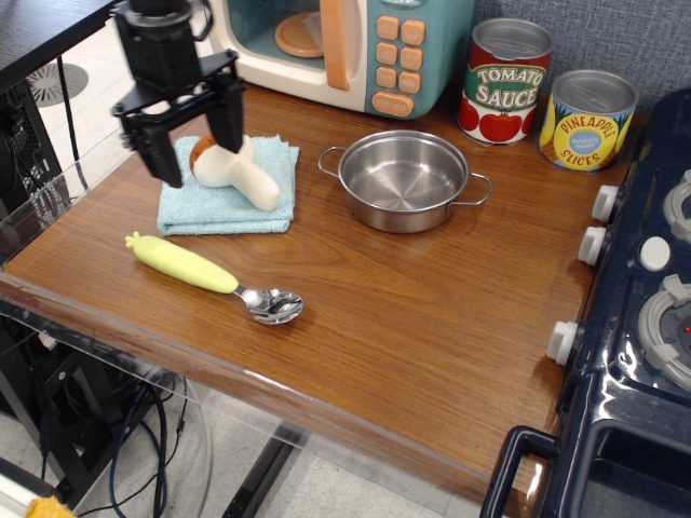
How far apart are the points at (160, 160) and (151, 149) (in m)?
0.010
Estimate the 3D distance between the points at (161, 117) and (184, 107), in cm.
1.7
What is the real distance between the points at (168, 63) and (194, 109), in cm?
4.4
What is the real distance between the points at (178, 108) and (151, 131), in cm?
3.4
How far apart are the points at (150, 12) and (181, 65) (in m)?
0.037
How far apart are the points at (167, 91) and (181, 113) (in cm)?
2.2
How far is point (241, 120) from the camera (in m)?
0.472
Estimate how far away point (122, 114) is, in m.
0.405
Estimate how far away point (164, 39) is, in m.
0.400
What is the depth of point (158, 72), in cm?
41.7
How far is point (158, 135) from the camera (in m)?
0.420
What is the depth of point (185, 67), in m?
0.420
